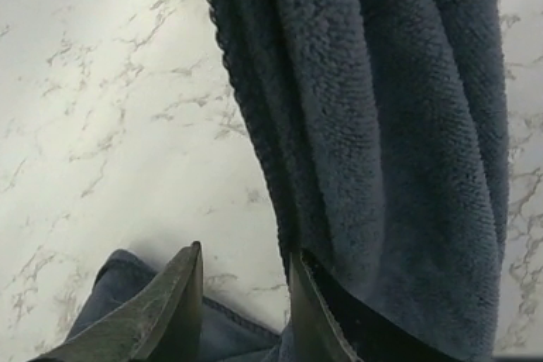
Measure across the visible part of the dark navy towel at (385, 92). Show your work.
Real size: about 6.5 cm
Endpoints: (244, 116), (502, 73)
Size in pixels = sqrt((502 - 244)^2 + (116 - 73)^2) = 262 px
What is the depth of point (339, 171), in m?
0.132
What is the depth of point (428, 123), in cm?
13.6
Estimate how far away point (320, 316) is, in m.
0.097
